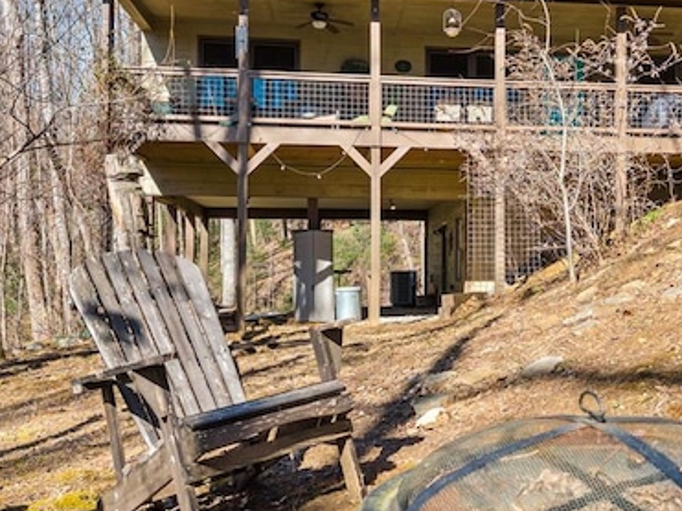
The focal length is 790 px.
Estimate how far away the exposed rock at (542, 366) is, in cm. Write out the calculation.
Endpoints: (522, 369), (563, 361)
Actual span ~ 29.7 cm
Span in the image = sqrt((563 - 522)**2 + (369 - 361)**2) = 42 px
Depth = focal length * actual span / span in the image = 790 * 29.7 / 42 = 558.6 cm
